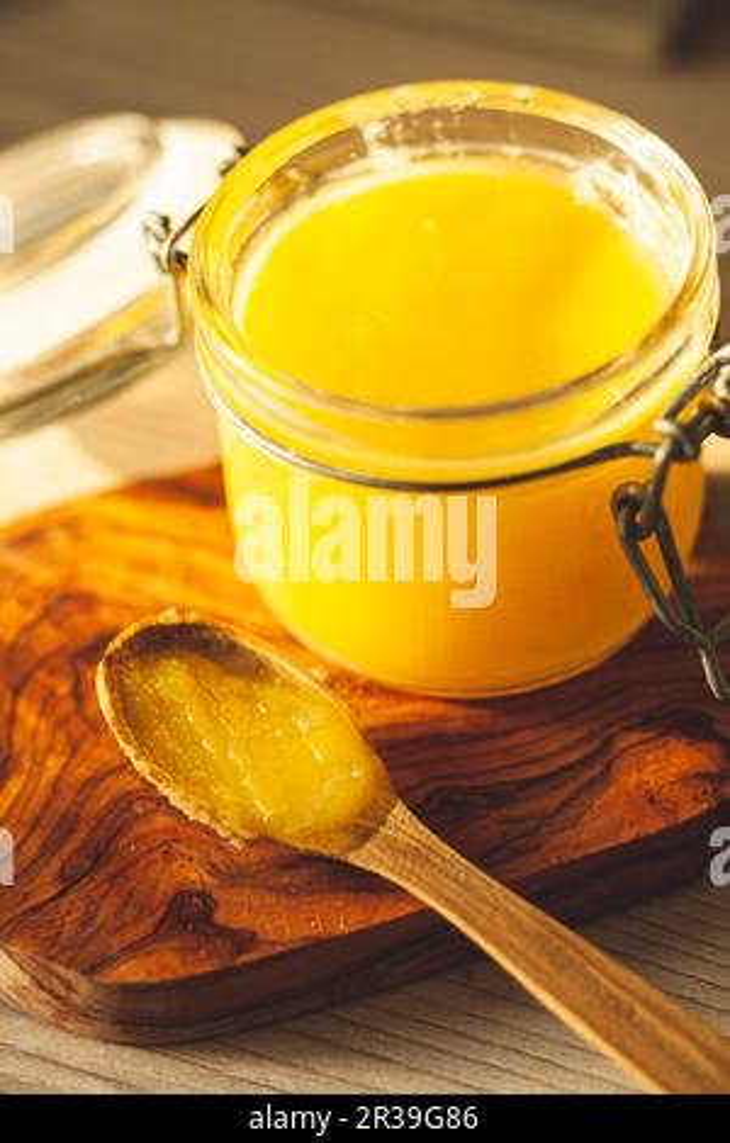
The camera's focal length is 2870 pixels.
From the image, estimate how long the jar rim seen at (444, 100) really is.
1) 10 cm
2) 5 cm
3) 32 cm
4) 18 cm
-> 1) 10 cm
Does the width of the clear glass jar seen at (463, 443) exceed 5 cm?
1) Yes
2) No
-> 1) Yes
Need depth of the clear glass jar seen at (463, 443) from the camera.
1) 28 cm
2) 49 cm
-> 2) 49 cm
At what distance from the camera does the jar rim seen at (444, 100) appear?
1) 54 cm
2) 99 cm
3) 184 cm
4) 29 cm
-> 1) 54 cm
